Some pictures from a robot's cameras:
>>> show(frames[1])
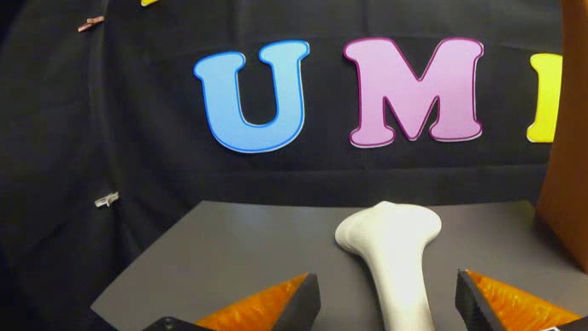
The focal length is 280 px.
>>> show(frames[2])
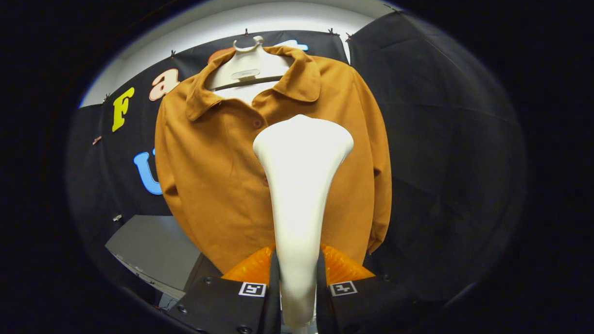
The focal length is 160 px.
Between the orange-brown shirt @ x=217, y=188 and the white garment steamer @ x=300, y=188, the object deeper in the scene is the orange-brown shirt.
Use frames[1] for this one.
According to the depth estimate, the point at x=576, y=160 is 15.7 cm from the camera.
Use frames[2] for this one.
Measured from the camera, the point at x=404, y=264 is 49.4 cm away.
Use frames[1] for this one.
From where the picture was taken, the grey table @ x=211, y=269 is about 29.8 cm away.
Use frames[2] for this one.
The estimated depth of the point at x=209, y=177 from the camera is 23.2 cm.
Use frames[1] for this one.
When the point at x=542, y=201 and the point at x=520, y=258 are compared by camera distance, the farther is the point at x=542, y=201.
